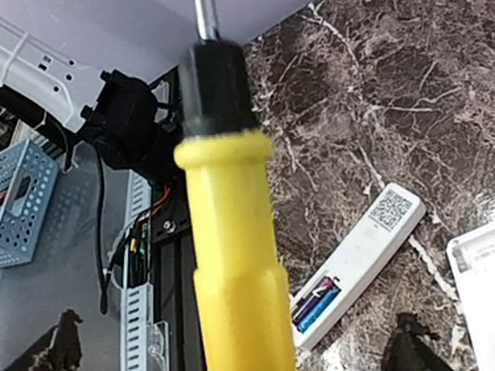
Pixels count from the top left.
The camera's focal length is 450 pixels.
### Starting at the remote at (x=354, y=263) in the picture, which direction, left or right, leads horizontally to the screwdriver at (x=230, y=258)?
left

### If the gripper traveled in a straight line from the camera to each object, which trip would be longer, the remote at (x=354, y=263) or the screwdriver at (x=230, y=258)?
the remote

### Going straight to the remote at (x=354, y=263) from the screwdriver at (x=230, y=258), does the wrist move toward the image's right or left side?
right

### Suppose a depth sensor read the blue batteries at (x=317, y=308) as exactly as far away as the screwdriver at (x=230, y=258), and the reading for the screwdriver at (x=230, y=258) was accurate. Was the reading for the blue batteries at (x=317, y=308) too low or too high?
too low

